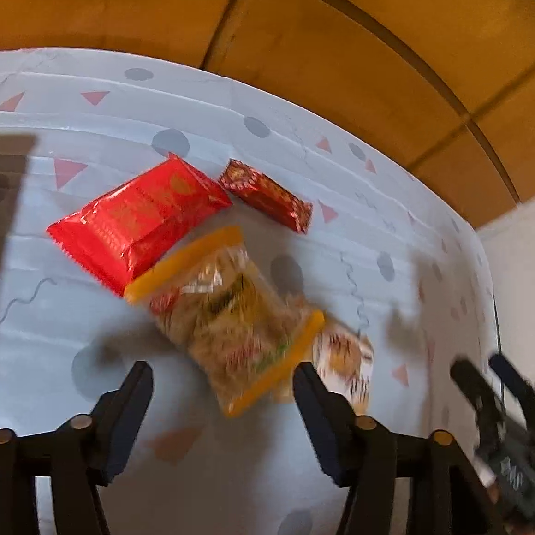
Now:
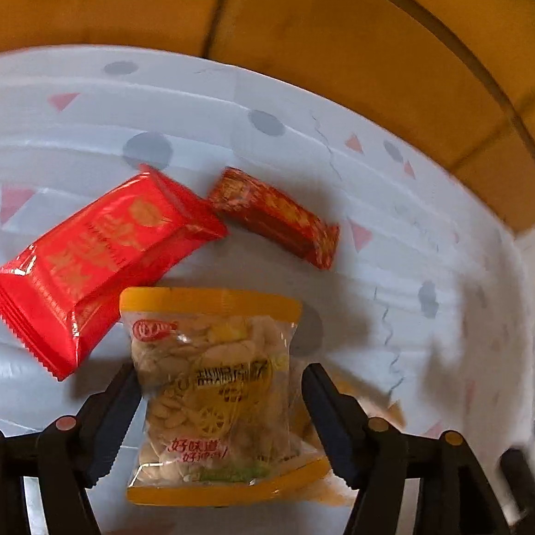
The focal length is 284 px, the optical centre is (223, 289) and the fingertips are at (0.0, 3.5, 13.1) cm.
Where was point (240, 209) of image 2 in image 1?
[242, 188]
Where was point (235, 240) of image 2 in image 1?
[237, 209]
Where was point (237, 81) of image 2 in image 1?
[232, 91]
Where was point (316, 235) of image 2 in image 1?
[296, 209]
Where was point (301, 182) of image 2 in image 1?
[283, 172]
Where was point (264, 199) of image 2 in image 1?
[259, 181]
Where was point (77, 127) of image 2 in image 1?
[111, 119]
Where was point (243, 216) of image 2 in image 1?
[243, 193]
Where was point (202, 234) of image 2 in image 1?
[217, 203]
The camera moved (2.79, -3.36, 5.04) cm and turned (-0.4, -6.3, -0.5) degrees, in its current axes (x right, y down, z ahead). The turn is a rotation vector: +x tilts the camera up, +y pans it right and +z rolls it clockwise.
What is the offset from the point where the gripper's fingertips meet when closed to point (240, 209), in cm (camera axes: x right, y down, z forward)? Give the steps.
In image 1: (242, 188)
Lens distortion: small
With the camera's turn undone = (242, 188) rotated by (0.4, 6.3, 0.5) degrees = (275, 185)
Disparity in x = 275 − 240 = 35 px
Pixels from centre = 275 − 223 = 52 px
Depth = (focal length × move right − pixels from centre × move ahead) ÷ disparity = (284 × 2.79 − 52 × 5.04) ÷ 35 = (792.36 − 262.08) ÷ 35 = 530.28 ÷ 35 = 15.2 cm
Right of the camera ≈ 1.0 cm
Down from the camera ≈ -4.4 cm
Offset = (right, down, depth) − fingertips = (1.0, -4.4, 15.2) − (0.0, 3.5, 13.1) = (1.0, -7.9, 2.1) cm
Between the fingers? no
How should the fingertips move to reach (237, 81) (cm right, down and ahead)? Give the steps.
In image 1: (232, 91)
Lens distortion: large, but it has little effect on this depth
With the camera's turn undone = (232, 91) rotated by (0.4, 6.3, 0.5) degrees = (265, 86)
Disparity in x = 265 − 237 = 28 px
Pixels from centre = 265 − 223 = 42 px
Depth = (focal length × move right − pixels from centre × move ahead) ÷ disparity = (284 × 2.79 − 42 × 5.04) ÷ 28 = (792.36 − 211.68) ÷ 28 = 580.68 ÷ 28 = 20.7 cm
Right of the camera ≈ 1.3 cm
Down from the camera ≈ -18.9 cm
Offset = (right, down, depth) − fingertips = (1.3, -18.9, 20.7) − (0.0, 3.5, 13.1) = (1.3, -22.4, 7.6) cm
Between the fingers? no
